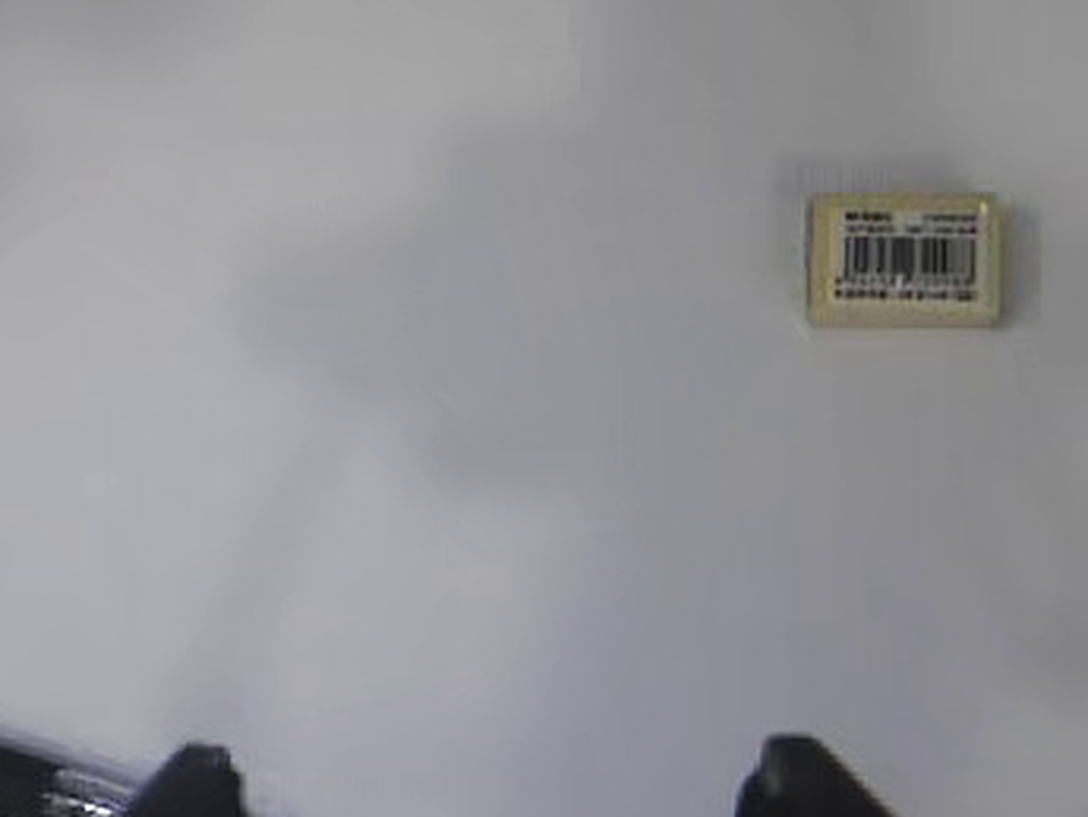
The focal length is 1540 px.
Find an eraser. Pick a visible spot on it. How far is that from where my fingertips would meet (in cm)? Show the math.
Where the fingertips would meet: at (480, 786), depth ~ 12.1 cm
Eraser: at (900, 260), depth ~ 27.1 cm
Ahead = object depth - fingertip depth = 27.1 - 12.1 = 15.0 cm
Right of the fingertips ~ 7.2 cm
Down from the fingertips ~ -6.1 cm
Distance = sqrt(ahead**2 + right**2 + down**2) = sqrt(15.0**2 + 7.2**2 + (-6.1)**2) = 17.7 cm
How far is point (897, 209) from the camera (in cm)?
27.3
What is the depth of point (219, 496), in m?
0.287
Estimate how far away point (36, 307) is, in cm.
29.6
